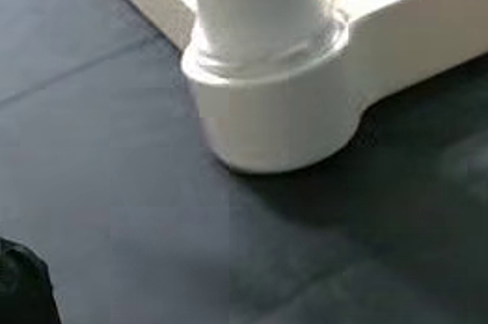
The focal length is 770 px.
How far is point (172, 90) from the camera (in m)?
0.307
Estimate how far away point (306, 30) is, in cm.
21.5
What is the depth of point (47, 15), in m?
0.414
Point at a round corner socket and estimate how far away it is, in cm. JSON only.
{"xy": [276, 121], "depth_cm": 22.2}
